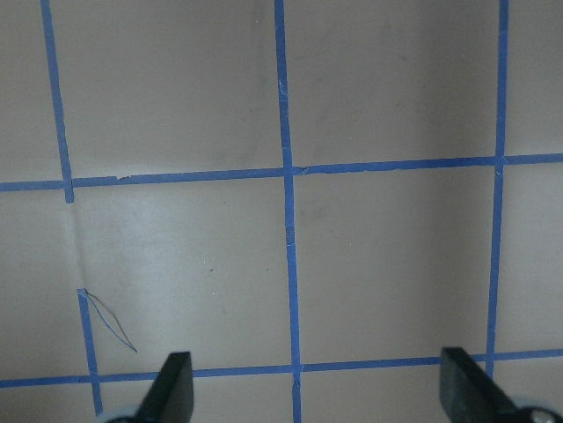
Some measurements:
Q1. Can you tell how far the spot at 112,278 is from the camera, in centimetres?
A1. 47.4cm

Q2. Estimate depth: the spot at 194,136. In centimetres, please.
A2. 44.7cm

Q3. How far back from the lens is the spot at 470,284, in centimetres?
A3. 48.2cm

Q4. Who's closer to the camera, the spot at 284,48 or the spot at 547,347?
A4. the spot at 284,48

Q5. the depth at the spot at 525,33, in centimetres?
A5. 43.4cm

Q6. Calculate the distance from the spot at 284,48 to the spot at 547,347. In centimetres, please.
A6. 47.2cm

Q7. please estimate depth for the spot at 322,370
In centimetres, please.
A7. 49.9cm

